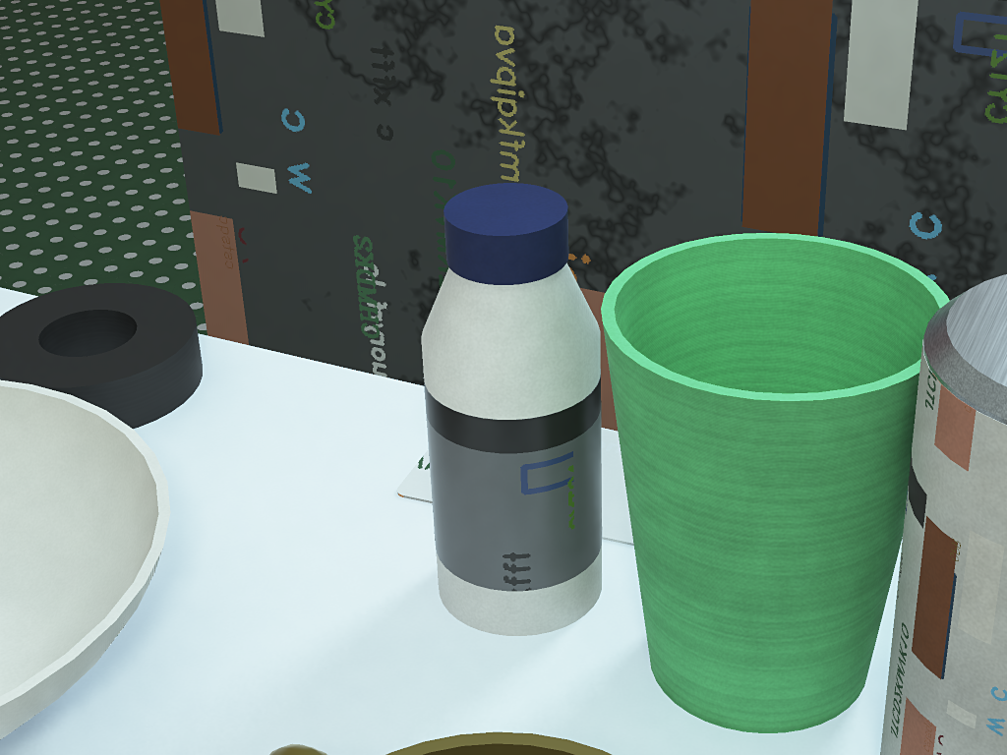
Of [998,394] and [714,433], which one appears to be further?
[714,433]

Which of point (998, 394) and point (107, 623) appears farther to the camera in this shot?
point (107, 623)

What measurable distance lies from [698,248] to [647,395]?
6.0 cm

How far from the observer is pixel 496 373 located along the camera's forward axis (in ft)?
1.343

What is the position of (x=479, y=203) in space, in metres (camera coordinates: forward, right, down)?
(0.414, -0.006, -0.042)

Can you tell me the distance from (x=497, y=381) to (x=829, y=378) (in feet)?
0.278

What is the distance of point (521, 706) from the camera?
1.397ft

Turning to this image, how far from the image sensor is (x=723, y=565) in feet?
1.260

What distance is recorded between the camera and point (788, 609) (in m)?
0.389

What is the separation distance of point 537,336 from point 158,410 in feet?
0.607

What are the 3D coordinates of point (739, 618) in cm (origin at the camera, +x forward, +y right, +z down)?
(39.3, 5.4, 5.6)

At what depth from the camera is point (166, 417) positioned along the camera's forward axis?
551 millimetres

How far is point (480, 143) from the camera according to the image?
911 mm

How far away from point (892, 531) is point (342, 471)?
190mm

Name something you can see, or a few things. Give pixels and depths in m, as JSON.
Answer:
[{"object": "bottle", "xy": [513, 417], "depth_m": 0.415}]

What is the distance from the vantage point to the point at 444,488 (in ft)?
1.433

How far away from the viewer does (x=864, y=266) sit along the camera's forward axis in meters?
0.410

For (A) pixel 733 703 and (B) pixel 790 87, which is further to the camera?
(B) pixel 790 87
